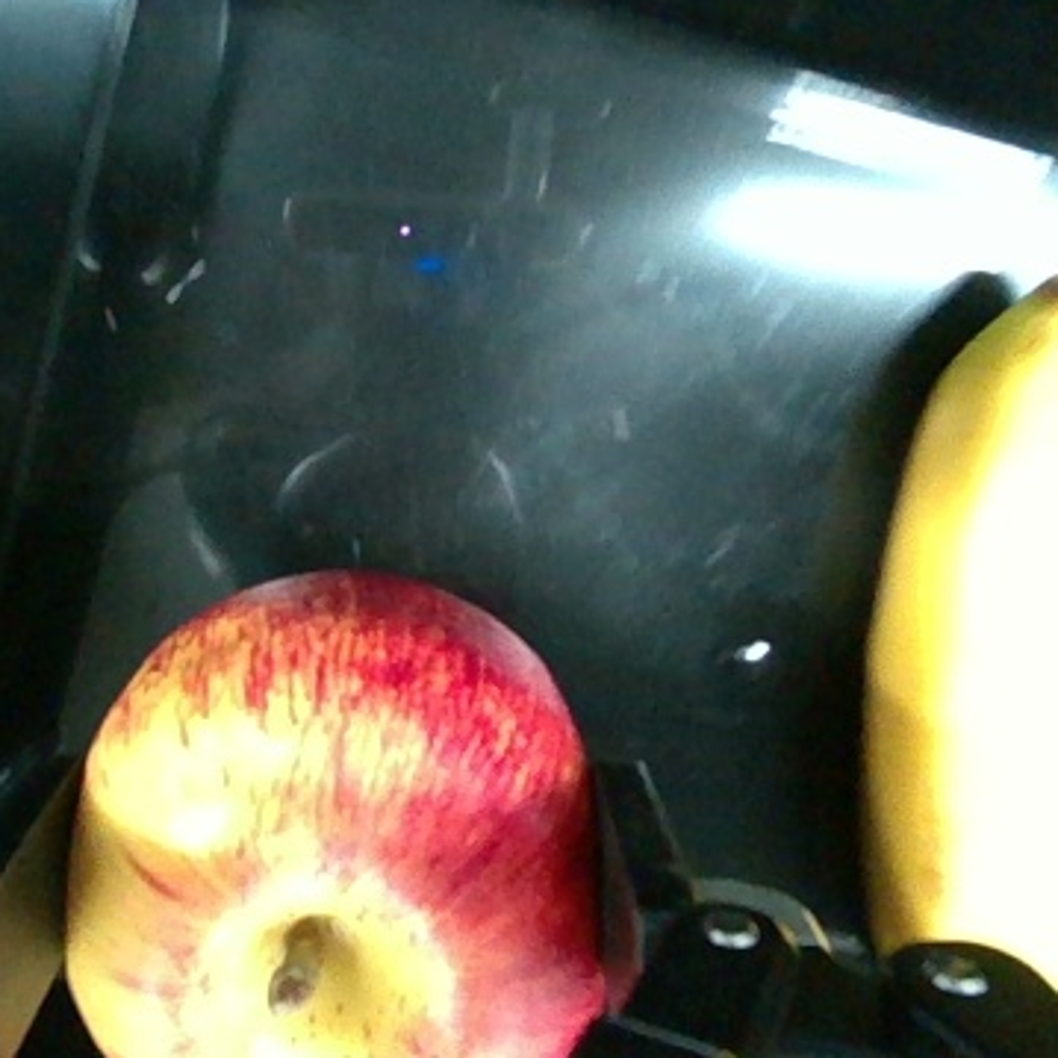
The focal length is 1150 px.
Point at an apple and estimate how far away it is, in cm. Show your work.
Position in the image: (334, 879)
Endpoints: (78, 839), (593, 839)
Span in the image = 593 − 78 = 515 px
Real span ≈ 6.3 cm
Depth = focal length × real span ÷ span in the image = 1150 × 6.3 ÷ 515 = 14.1 cm
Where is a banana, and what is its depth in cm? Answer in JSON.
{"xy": [1009, 629], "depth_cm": 18.3}
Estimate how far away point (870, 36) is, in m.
0.180
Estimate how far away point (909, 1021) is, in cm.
10.0
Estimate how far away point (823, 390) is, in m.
0.216
